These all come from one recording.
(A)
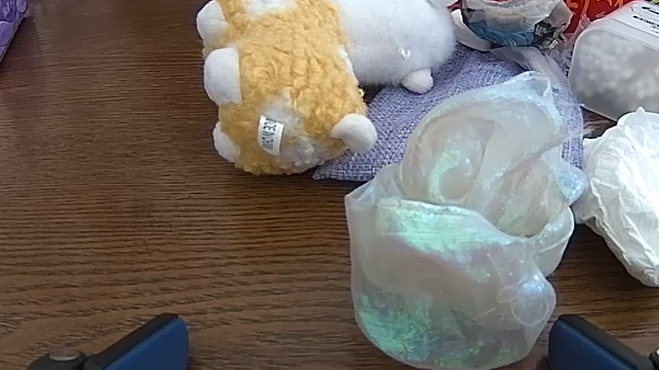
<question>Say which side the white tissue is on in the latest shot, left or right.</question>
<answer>right</answer>
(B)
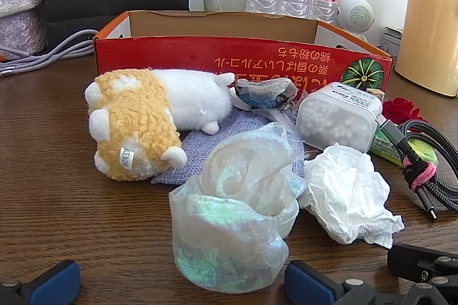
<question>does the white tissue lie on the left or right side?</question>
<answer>right</answer>
